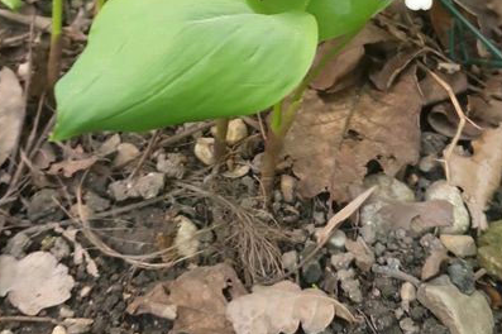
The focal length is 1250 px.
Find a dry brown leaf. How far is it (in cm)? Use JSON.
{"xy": [354, 137], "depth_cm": 59.0}
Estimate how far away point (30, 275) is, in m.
0.54
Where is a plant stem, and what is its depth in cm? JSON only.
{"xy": [56, 28], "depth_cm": 57.7}
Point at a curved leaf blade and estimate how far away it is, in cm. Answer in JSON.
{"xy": [181, 58], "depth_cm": 42.0}
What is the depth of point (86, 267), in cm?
54.4
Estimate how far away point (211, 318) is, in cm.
51.8
